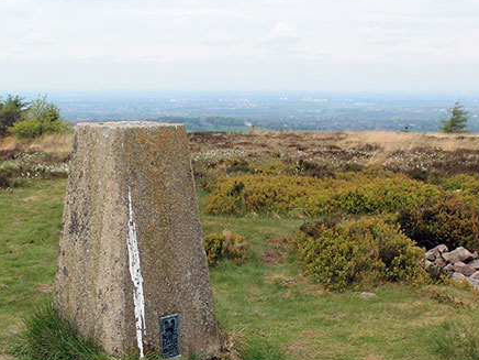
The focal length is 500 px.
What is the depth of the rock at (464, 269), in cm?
833.6
